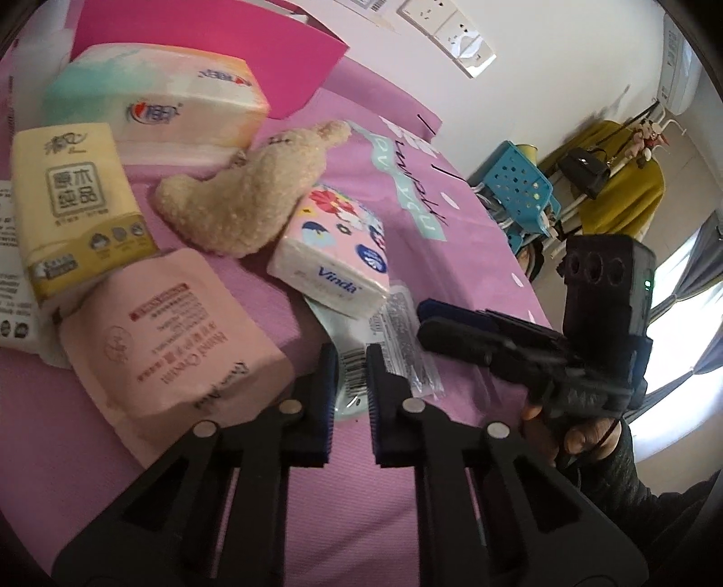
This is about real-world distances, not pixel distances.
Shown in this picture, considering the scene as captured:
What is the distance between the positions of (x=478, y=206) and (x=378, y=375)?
0.43m

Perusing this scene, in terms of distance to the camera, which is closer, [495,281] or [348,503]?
[348,503]

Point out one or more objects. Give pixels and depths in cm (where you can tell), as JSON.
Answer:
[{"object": "pink hand-cream pouch", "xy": [172, 343], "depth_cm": 7.7}, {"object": "large tissue pack", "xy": [158, 100], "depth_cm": 8.2}, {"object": "clear wet-wipe packet", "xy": [398, 334]}, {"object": "yellow tissue pack", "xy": [72, 208]}, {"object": "floral Vinda tissue pack", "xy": [335, 258], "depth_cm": 11.0}, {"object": "blue stool", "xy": [520, 194], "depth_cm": 69.6}]

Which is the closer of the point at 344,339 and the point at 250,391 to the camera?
the point at 250,391

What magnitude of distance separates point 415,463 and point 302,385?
0.146ft

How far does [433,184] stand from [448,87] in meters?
0.30

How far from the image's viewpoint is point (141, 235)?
0.08 m

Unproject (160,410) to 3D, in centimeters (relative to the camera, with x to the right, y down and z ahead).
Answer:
(-6.1, 4.1, 6.7)

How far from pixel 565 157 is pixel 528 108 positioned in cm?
42.9

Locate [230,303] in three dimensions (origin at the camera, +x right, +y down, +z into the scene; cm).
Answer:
(-4.6, 0.8, 9.9)

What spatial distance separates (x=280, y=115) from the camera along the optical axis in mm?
217

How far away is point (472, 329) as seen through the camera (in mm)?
139

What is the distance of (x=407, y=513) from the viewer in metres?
0.10

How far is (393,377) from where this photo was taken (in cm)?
9.4

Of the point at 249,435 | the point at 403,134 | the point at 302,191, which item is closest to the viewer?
the point at 249,435

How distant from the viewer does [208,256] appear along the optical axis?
0.11 meters

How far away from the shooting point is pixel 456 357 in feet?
0.46

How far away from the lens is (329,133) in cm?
14.0
